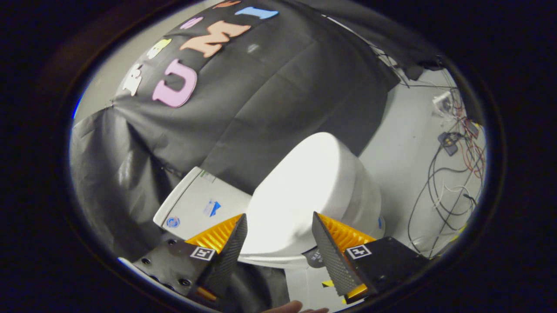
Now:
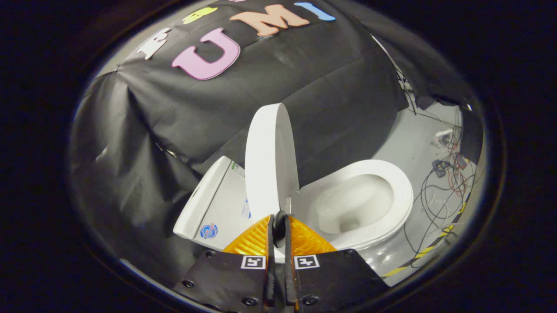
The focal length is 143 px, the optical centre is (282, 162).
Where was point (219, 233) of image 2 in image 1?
[181, 224]
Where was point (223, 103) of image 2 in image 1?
[197, 122]
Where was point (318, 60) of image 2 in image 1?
[266, 60]
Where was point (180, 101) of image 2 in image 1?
[167, 127]
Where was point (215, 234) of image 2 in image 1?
[177, 224]
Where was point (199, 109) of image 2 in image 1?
[182, 130]
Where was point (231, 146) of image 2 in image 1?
[212, 158]
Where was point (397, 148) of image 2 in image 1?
[394, 129]
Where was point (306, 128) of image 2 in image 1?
[273, 128]
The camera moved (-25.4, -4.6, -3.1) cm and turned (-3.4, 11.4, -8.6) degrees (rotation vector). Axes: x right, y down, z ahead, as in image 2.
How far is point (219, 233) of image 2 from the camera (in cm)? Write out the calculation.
In image 1: (181, 224)
Lens distortion: too large to triangulate
Estimated depth ≈ 28.9 cm
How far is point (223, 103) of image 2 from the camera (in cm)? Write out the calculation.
In image 1: (197, 122)
Lens distortion: too large to triangulate
Estimated depth ≈ 54.5 cm
